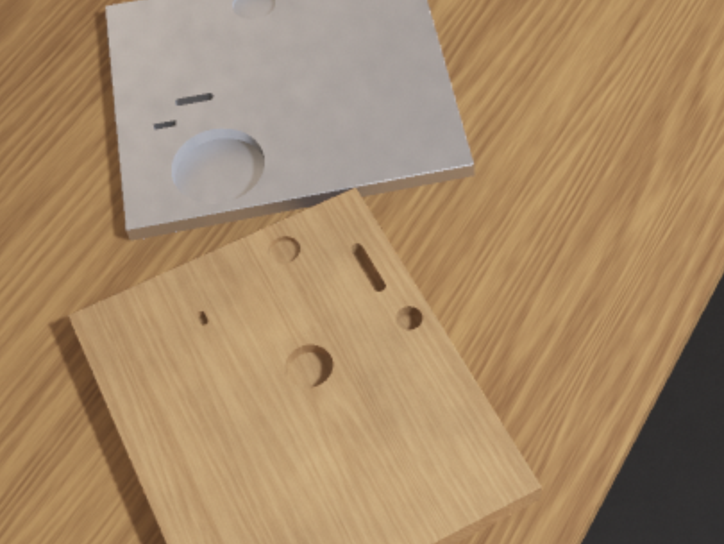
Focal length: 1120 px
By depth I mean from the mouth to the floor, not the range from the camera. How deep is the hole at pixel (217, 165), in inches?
0.3 in
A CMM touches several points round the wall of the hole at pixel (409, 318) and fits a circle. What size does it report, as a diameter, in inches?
0.5 in
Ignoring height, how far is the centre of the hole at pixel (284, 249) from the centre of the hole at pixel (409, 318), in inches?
3.1 in
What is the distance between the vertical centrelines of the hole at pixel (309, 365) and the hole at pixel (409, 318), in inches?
2.2 in
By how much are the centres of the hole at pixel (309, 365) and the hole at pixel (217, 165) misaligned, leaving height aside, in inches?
5.6 in
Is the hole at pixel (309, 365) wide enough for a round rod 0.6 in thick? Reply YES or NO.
YES
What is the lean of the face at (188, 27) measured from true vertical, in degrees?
90 degrees
